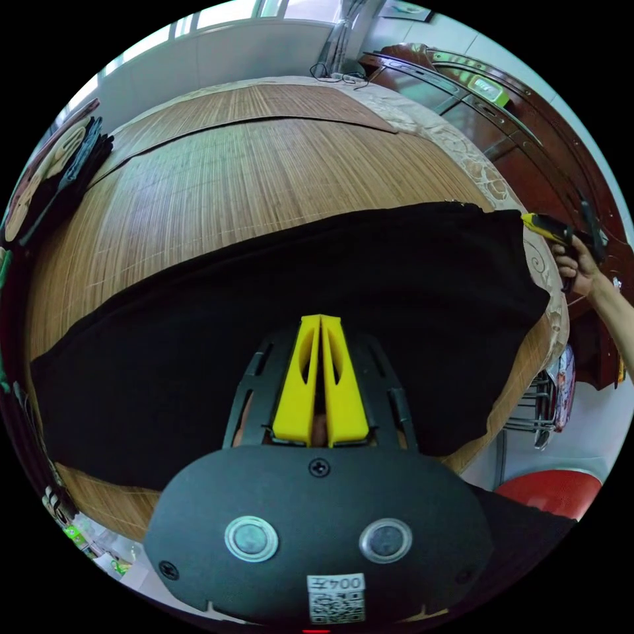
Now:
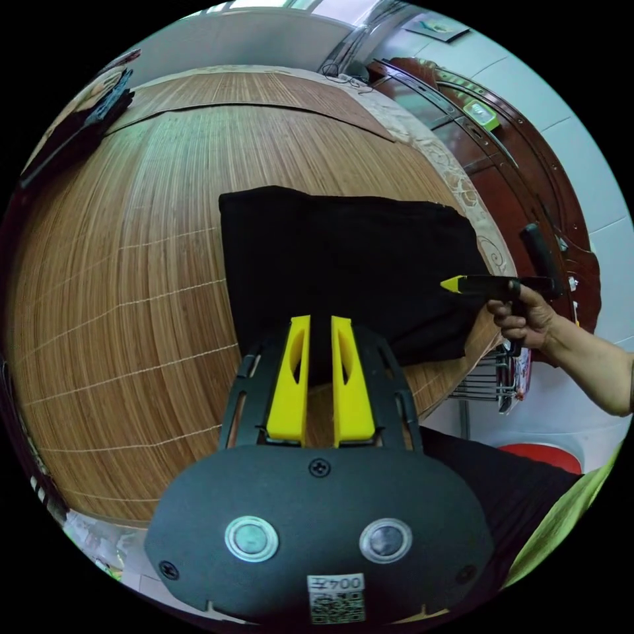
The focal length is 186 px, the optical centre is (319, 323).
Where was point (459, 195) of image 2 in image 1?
[485, 186]
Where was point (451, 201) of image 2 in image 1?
[475, 196]
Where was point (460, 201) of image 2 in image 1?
[487, 194]
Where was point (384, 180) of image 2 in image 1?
[376, 182]
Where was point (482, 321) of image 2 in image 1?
[521, 360]
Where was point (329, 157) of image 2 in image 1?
[294, 168]
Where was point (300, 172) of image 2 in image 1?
[248, 201]
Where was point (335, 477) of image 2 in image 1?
on the gripper
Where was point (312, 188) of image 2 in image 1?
[259, 220]
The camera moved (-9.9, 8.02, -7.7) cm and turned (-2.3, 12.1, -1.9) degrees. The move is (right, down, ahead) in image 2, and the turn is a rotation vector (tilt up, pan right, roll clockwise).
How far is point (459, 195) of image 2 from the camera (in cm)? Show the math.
Same point in image 1: (485, 186)
Lens distortion: too large to triangulate
Depth ≈ 53.2 cm
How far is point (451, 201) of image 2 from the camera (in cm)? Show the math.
Same point in image 1: (475, 196)
Lens distortion: too large to triangulate
Depth ≈ 49.8 cm
